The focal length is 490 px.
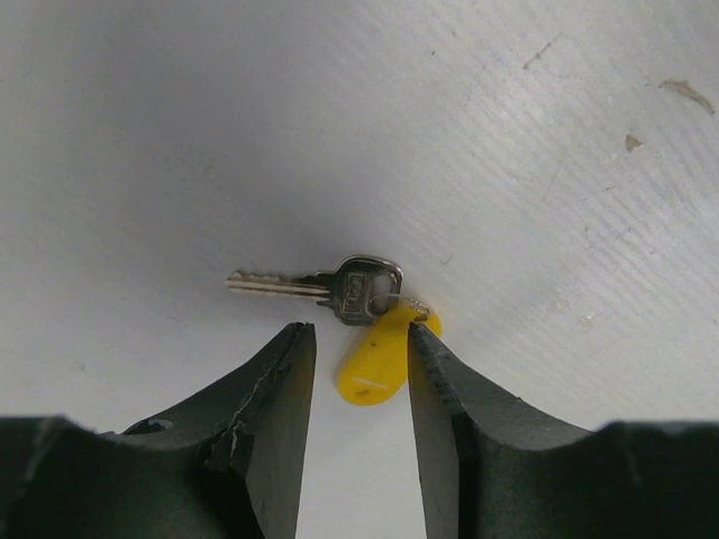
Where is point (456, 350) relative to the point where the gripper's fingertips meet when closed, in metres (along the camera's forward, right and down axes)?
(0.016, 0.033, 0.008)

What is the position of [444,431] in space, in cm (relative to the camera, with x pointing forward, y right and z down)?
(7.9, 1.4, 2.6)

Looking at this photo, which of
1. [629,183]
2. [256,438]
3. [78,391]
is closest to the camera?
[256,438]

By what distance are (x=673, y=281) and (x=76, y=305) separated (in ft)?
0.613

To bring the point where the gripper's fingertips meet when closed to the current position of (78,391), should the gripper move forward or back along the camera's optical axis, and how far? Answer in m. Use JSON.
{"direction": "forward", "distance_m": 0.027}

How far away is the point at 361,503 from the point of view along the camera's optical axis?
0.218m

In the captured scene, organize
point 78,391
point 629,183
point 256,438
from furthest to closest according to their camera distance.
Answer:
point 78,391 > point 629,183 > point 256,438

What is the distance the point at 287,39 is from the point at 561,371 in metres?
0.138

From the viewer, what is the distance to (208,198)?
0.437 ft

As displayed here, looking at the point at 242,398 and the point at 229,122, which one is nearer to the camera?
the point at 242,398

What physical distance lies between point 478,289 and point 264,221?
0.068 metres

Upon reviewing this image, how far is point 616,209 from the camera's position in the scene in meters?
0.135

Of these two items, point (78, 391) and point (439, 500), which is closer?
point (439, 500)

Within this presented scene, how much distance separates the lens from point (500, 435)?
66mm

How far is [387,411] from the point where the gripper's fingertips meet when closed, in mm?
49

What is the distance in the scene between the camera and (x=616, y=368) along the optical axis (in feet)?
0.561

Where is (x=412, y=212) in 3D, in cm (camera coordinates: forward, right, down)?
(13.6, 1.5, -1.6)

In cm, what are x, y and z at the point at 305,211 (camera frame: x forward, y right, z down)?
(13.5, -1.5, -1.6)

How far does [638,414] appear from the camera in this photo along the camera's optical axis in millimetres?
185

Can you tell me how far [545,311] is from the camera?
15.6 centimetres

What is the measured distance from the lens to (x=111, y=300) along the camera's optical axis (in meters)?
0.153

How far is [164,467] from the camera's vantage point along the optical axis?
0.045 m

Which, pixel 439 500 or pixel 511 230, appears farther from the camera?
pixel 511 230

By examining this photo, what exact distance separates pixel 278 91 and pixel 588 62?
0.242 ft

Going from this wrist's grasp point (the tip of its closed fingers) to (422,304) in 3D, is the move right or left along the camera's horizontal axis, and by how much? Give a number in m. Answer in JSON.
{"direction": "right", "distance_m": 0.020}

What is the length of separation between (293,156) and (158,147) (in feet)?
0.113

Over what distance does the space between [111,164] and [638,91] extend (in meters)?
0.134
